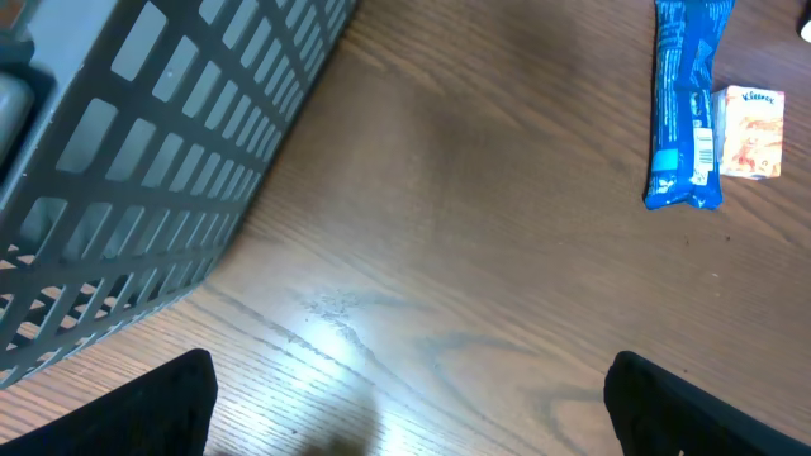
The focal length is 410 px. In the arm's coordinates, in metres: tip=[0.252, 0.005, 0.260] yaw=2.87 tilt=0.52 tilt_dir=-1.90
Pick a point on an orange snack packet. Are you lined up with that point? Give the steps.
Orange snack packet: pixel (750, 108)
Where the gripper would land: (396, 286)
Gap right in the picture ≈ 0.303 m
Gap up in the picture ≈ 0.155 m
Picture right, in the arm's axes = (cos(yaw), sin(yaw)) = (cos(2.87), sin(2.87)) = (-0.963, 0.268)
Picture up, in the arm's axes = (-sin(yaw), cos(yaw)) = (-0.268, -0.963)
Move = gap right · picture right + gap up · picture up = 0.303 · (-0.963, 0.268) + 0.155 · (-0.268, -0.963) = (-0.333, -0.068) m
Target = tip + move = (0.252, 0.005) + (-0.333, -0.068) = (-0.081, -0.063) m
Length of the move = √((-0.333)² + (-0.068)²) = 0.340 m
Lined up (within 0.02 m)? 0.340 ≥ 0.02, so no
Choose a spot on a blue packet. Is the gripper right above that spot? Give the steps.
Blue packet: pixel (686, 176)
Where the gripper would land: (396, 286)
Gap right in the picture ≈ 0.243 m
Gap up in the picture ≈ 0.095 m
Picture right, in the arm's axes = (cos(yaw), sin(yaw)) = (cos(2.87), sin(2.87)) = (-0.963, 0.268)
Picture up, in the arm's axes = (-sin(yaw), cos(yaw)) = (-0.268, -0.963)
Move = gap right · picture right + gap up · picture up = 0.243 · (-0.963, 0.268) + 0.095 · (-0.268, -0.963) = (-0.259, -0.026) m
Target = tip + move = (0.252, 0.005) + (-0.259, -0.026) = (-0.007, -0.021) m
Length of the move = √((-0.259)² + (-0.026)²) = 0.260 m
Lined up (within 0.02 m)? 0.260 ≥ 0.02, so no
